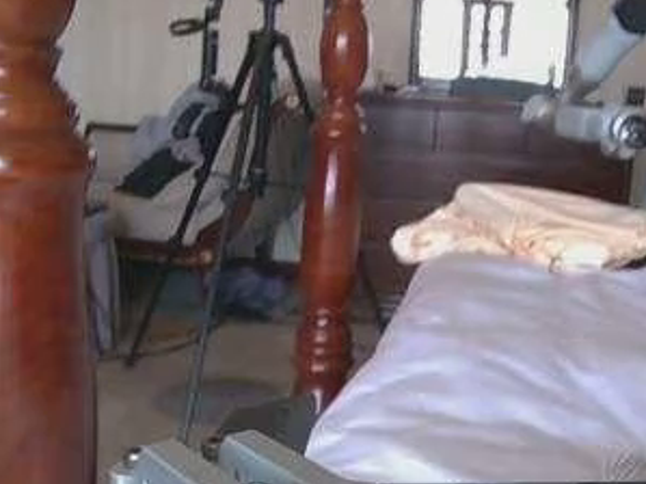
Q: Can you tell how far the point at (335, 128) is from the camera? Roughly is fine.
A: Estimated at 1.38 m.
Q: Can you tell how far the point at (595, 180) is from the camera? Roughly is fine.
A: Estimated at 3.16 m.
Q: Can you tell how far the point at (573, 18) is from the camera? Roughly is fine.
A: Estimated at 3.47 m.
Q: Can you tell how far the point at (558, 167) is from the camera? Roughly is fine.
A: Estimated at 3.19 m.
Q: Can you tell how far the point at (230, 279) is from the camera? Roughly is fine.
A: Estimated at 3.55 m.
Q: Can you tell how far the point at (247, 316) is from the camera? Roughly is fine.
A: Estimated at 3.36 m.
